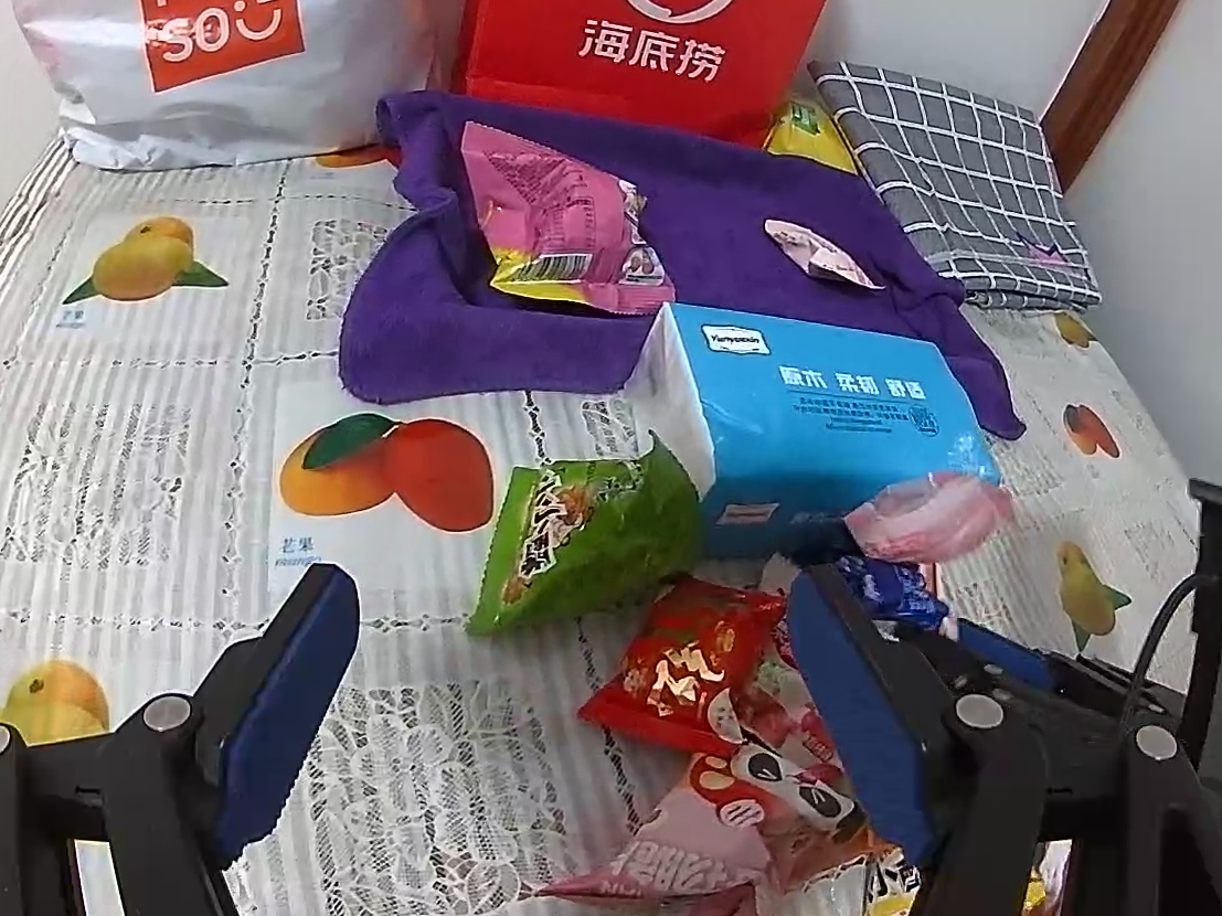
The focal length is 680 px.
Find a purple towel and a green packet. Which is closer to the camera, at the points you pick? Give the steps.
Purple towel: pixel (720, 248), depth ~ 41.3 cm
Green packet: pixel (587, 546), depth ~ 20.9 cm
Comparison: 20.9 < 41.3
Closer to the camera: green packet
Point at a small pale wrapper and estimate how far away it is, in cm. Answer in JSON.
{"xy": [819, 254], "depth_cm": 40.5}
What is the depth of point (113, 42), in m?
0.272
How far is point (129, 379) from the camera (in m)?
0.248
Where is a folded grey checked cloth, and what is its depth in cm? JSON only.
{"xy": [963, 182], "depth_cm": 53.0}
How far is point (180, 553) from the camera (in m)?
0.208
